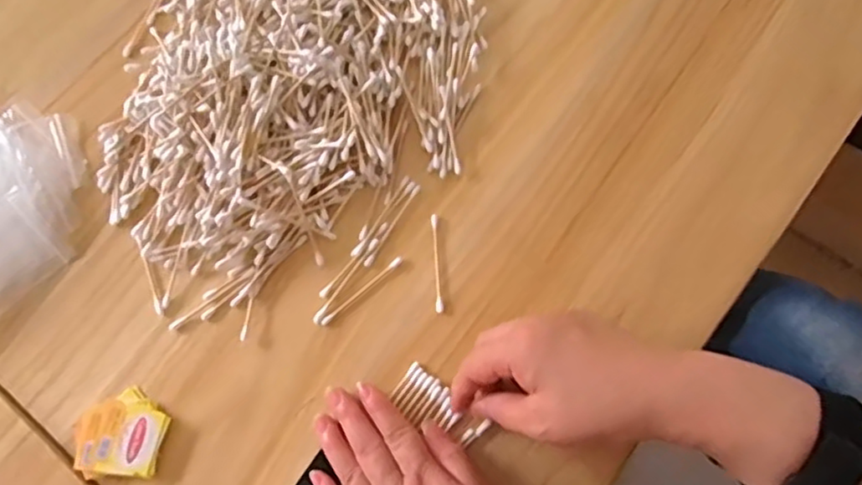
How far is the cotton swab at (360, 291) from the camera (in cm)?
45.4
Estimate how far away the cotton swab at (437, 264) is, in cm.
45.9
